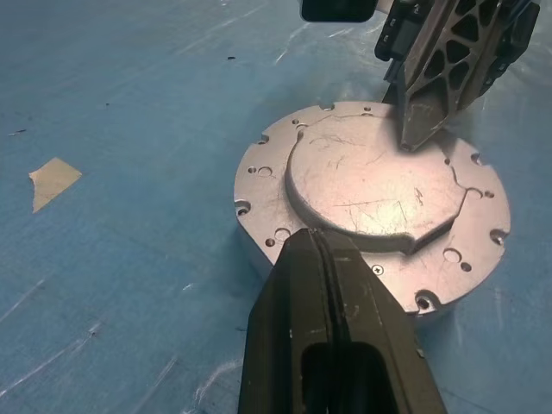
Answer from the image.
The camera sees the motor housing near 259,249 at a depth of 0.109 m.
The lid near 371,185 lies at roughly 0.114 m from the camera.
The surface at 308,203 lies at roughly 0.110 m from the camera.
